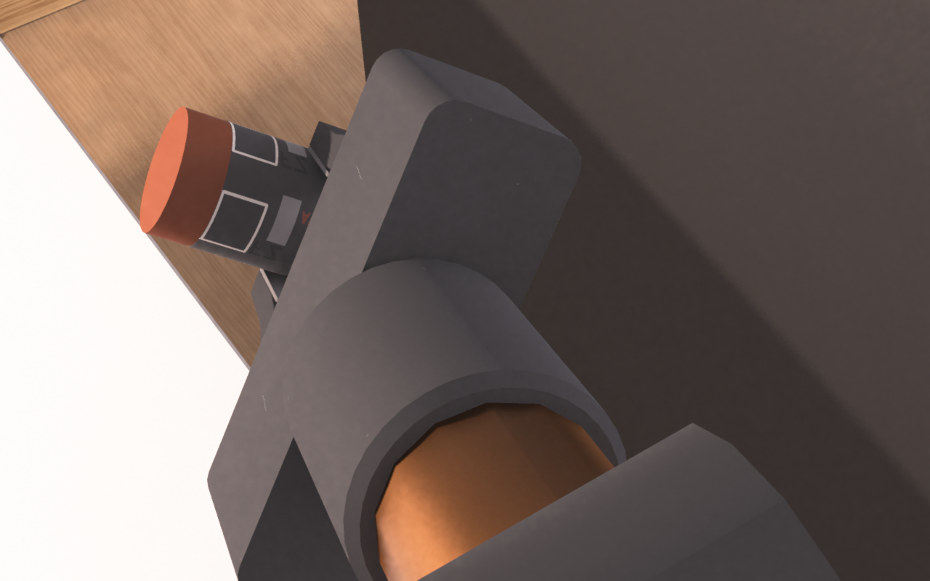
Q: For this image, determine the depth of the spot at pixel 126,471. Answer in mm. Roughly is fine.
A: 859 millimeters
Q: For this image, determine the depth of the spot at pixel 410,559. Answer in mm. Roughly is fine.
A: 343 millimeters
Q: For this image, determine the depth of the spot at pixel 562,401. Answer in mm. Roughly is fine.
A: 371 millimeters
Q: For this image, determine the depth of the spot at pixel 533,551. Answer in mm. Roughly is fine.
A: 298 millimeters
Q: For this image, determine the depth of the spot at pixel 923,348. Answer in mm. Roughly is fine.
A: 1037 millimeters
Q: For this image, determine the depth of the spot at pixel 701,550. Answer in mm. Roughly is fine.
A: 289 millimeters
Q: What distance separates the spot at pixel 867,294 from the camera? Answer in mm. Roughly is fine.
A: 1059 millimeters
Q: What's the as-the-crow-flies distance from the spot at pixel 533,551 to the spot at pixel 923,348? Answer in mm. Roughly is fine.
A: 788 millimeters
